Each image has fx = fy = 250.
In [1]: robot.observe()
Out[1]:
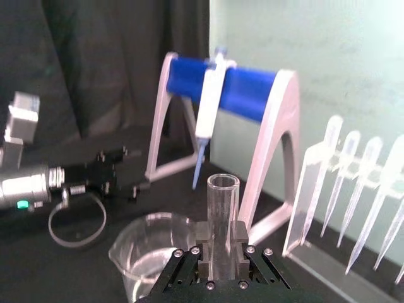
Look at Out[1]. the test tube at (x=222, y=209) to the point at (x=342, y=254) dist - 14.4 inches
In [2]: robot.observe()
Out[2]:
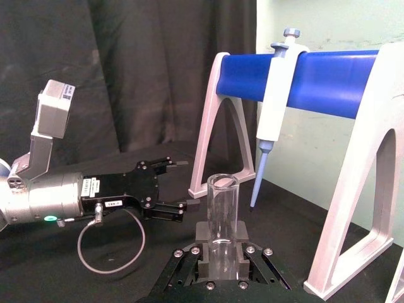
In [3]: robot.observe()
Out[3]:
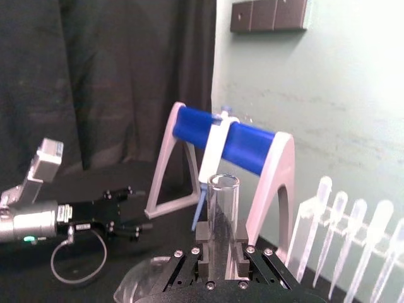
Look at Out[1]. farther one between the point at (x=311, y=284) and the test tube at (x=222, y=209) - the point at (x=311, y=284)
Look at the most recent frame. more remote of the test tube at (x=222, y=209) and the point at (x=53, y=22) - the point at (x=53, y=22)
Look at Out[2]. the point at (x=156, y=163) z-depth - 15.0 inches
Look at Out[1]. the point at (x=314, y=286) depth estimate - 13.8 inches
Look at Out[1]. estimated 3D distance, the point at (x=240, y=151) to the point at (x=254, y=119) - 24.8 inches
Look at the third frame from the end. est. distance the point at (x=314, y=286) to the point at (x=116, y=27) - 31.2 inches
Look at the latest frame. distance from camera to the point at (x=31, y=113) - 26.4 inches
